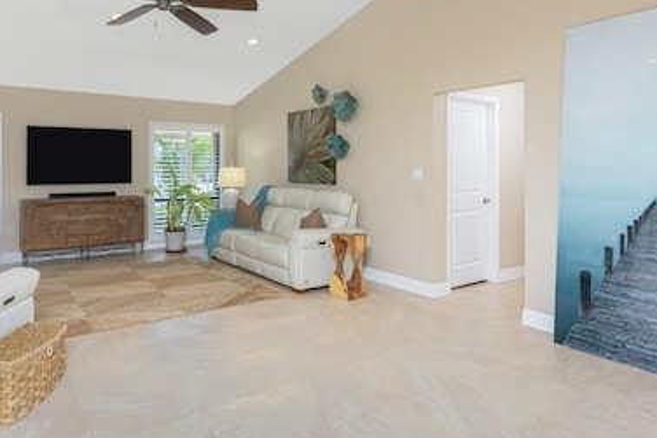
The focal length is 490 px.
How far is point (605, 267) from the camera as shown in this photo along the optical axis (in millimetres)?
3830

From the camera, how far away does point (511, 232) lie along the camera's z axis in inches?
238

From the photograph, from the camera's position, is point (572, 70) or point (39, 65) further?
point (39, 65)

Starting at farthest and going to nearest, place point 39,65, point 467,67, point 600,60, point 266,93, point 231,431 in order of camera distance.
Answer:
point 266,93 → point 39,65 → point 467,67 → point 600,60 → point 231,431

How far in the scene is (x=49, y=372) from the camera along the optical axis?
8.98 feet

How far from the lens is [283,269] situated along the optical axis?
17.3 ft

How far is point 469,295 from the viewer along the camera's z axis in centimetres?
525

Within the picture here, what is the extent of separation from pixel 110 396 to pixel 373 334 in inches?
78.9

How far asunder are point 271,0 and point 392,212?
2.58m

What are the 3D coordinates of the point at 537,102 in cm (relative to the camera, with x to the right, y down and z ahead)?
(163, -95, 407)

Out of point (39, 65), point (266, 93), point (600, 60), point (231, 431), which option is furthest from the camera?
point (266, 93)

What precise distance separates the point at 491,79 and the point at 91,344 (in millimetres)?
3884

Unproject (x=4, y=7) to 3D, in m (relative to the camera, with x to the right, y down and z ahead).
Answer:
(-3.21, -2.08, 4.27)

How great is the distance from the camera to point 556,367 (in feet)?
11.7

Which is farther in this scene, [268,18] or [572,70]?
[268,18]

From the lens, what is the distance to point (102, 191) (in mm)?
6668

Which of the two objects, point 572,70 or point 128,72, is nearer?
point 572,70

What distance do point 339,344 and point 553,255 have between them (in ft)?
5.94

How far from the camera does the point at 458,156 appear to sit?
17.4 feet

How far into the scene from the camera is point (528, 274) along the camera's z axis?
4.34m

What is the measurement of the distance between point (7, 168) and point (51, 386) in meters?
4.37

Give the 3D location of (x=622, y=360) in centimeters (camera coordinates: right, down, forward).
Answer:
(194, 92, 374)

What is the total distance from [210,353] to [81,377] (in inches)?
33.6
